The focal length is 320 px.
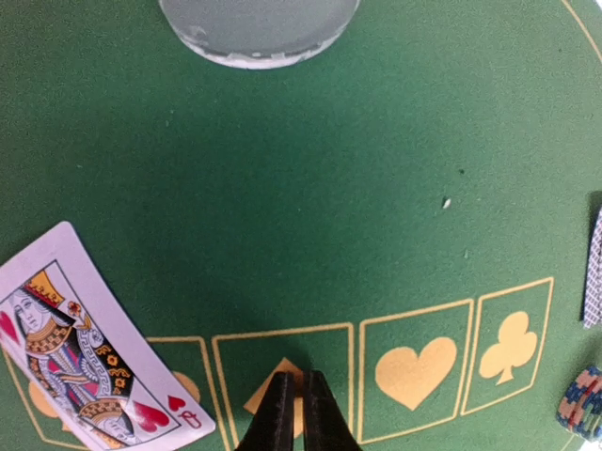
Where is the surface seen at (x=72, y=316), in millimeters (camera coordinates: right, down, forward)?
(-71, 30, 81)

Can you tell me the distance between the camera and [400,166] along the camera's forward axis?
3.51 inches

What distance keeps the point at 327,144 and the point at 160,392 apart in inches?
3.68

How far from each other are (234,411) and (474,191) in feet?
0.351

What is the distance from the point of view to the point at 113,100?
7.7 cm

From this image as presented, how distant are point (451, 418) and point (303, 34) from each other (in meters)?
0.148

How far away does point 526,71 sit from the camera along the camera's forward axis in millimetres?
91

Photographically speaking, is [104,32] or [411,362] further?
[411,362]

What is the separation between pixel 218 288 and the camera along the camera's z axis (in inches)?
3.43

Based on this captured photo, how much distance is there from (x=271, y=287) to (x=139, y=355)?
1.89 inches

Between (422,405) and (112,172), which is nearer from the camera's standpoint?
(112,172)

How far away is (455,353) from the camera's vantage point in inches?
3.93

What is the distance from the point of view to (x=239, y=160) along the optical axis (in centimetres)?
8.4

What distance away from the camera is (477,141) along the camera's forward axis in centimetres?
9.1

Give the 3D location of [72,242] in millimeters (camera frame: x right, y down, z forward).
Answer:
(-68, 6, 80)

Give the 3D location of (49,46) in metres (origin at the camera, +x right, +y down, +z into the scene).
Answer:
(-0.081, -0.057, 0.072)

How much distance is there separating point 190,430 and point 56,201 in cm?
8.8

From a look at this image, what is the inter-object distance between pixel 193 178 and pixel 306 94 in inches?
1.51

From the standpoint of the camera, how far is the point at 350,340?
0.094 m

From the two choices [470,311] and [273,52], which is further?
[470,311]

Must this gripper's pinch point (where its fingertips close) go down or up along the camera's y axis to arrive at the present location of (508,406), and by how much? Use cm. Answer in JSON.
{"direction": "down", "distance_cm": 3.3}

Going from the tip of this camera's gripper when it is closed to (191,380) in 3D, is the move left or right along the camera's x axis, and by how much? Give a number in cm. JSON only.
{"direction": "left", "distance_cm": 3.4}

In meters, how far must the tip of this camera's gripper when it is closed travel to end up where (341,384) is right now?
0.014

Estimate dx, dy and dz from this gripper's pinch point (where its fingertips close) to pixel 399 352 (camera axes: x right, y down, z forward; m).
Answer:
(0.033, -0.008, 0.003)

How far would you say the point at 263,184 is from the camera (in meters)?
0.085
